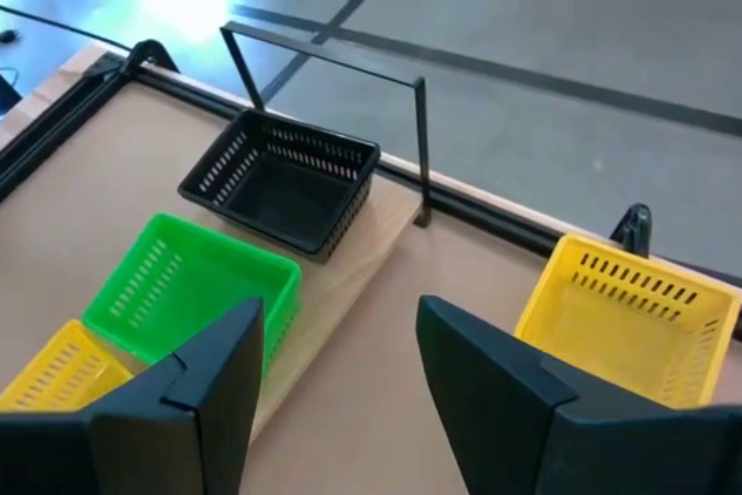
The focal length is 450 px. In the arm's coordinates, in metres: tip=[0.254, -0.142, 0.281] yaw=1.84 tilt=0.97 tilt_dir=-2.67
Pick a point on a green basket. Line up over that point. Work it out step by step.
Green basket: at (188, 272)
Where the gripper would land: (432, 471)
Gap right in the image: about -0.199 m
Gap up in the image: about 0.169 m
Image right, in the arm's axes = (cos(yaw), sin(yaw)) = (cos(1.84), sin(1.84)) = (-0.266, 0.964)
Image up, in the arm's axes = (-sin(yaw), cos(yaw)) = (-0.964, -0.266)
Move = gap right * image right + gap up * image up = -0.199 * (-0.266, 0.964) + 0.169 * (-0.964, -0.266) = (-0.110, -0.237) m
Target = tip + move = (0.254, -0.142) + (-0.110, -0.237) = (0.144, -0.379) m
Distance to move = sqrt((-0.110)^2 + (-0.237)^2) = 0.261 m
Lined up before moving (within 0.02 m)? 0.261 >= 0.02, so no
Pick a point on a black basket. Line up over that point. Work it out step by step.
Black basket: at (279, 176)
Where the gripper would land: (432, 471)
Gap right in the image: about -0.119 m
Gap up in the image: about 0.285 m
Image right, in the arm's axes = (cos(yaw), sin(yaw)) = (cos(1.84), sin(1.84)) = (-0.266, 0.964)
Image up, in the arm's axes = (-sin(yaw), cos(yaw)) = (-0.964, -0.266)
Move = gap right * image right + gap up * image up = -0.119 * (-0.266, 0.964) + 0.285 * (-0.964, -0.266) = (-0.243, -0.191) m
Target = tip + move = (0.254, -0.142) + (-0.243, -0.191) = (0.011, -0.333) m
Distance to move = sqrt((-0.243)^2 + (-0.191)^2) = 0.309 m
Lined up before moving (within 0.02 m)? 0.309 >= 0.02, so no
